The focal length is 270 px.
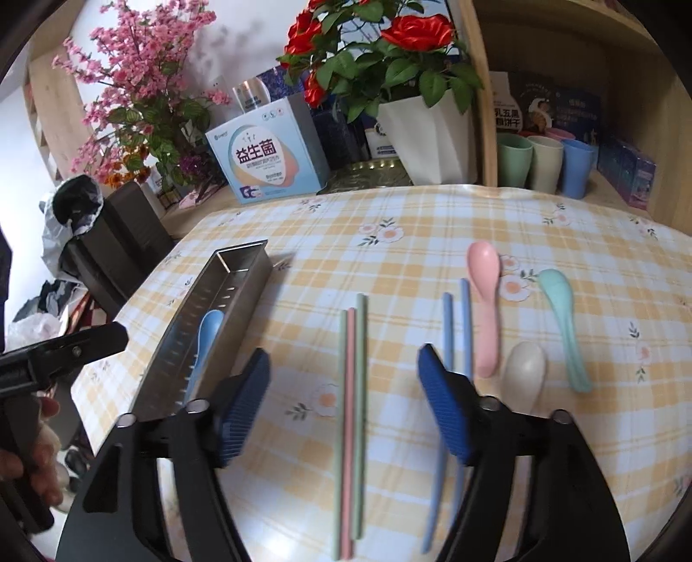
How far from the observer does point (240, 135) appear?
0.53 meters

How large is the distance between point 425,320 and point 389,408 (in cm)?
9.1

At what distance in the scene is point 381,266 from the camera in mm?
311

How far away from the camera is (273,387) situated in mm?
232

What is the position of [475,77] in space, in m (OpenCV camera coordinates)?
(0.166, -0.260, 0.222)

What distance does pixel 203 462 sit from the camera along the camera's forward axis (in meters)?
0.05

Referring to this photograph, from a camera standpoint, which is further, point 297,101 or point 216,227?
point 216,227

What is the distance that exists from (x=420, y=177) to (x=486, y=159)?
0.414 feet

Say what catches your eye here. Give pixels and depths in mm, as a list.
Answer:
- pink spoon (486, 303): 213 mm
- light blue box (268, 160): 568 mm
- green spoon (564, 324): 179 mm
- cream spoon (525, 372): 161 mm

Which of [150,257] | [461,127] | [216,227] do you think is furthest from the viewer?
[150,257]

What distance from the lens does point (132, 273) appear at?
0.65 m

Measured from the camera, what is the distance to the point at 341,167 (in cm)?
65.5

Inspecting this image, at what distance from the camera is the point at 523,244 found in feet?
0.89

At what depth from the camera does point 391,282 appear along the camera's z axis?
288mm

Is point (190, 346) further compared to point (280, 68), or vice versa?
point (280, 68)

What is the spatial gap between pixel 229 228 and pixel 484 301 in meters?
0.51

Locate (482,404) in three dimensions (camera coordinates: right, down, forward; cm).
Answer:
(4.6, 3.8, 7.3)

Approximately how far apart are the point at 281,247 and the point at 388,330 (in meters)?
0.23
